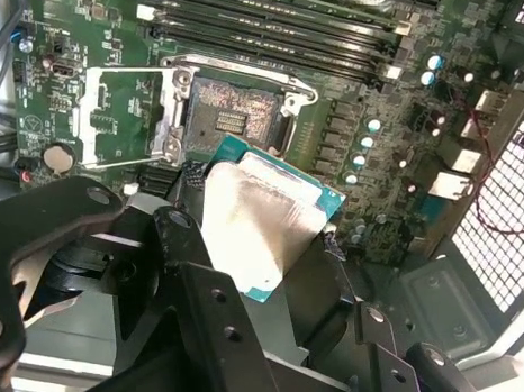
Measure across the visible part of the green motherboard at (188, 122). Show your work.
Actual size ~ 29.7 cm
Edges: (18, 122), (466, 122)
Size in pixels = 466 - 18 = 448 px
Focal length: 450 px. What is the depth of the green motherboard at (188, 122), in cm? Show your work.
Depth = focal length * actual size / size in pixels = 450 * 29.7 / 448 = 29.8 cm
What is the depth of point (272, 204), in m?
0.142
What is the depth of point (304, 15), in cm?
25.8
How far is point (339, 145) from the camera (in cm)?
30.6
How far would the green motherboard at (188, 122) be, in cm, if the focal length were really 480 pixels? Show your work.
Depth = focal length * actual size / size in pixels = 480 * 29.7 / 448 = 31.8 cm
